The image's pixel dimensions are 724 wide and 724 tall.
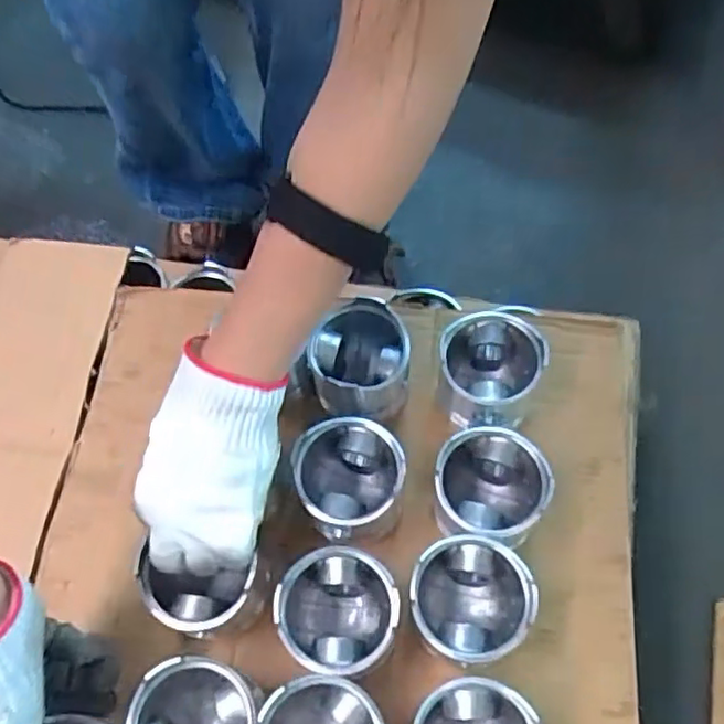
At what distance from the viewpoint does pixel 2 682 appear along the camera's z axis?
354 millimetres

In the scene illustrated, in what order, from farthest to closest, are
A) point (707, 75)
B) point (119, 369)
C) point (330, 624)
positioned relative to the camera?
1. point (707, 75)
2. point (119, 369)
3. point (330, 624)

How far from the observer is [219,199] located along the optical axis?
83.7 cm

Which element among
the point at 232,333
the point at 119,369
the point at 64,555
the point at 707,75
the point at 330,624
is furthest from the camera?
the point at 707,75

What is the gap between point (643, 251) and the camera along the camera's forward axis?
0.979m

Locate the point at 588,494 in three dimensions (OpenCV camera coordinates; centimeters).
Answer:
(17.4, 10.2, 54.1)

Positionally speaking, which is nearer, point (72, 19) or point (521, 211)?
point (72, 19)

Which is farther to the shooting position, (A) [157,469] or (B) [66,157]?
(B) [66,157]

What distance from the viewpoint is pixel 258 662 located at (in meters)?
0.496

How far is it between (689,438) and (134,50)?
768mm

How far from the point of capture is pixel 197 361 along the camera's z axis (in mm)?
414

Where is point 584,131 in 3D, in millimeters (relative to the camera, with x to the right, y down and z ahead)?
(314, -325, 995)

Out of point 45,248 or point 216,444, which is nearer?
point 216,444

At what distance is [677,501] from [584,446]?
0.383m

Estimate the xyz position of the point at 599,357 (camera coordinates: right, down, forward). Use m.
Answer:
(0.203, -0.004, 0.602)

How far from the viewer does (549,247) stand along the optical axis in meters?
0.969

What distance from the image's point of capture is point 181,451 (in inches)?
16.46

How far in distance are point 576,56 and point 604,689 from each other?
0.839 meters

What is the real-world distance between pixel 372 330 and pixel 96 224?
0.564m

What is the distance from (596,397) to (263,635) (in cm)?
32.3

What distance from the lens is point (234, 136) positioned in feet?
2.377

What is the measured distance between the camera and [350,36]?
1.155 feet

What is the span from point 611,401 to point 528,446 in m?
0.150
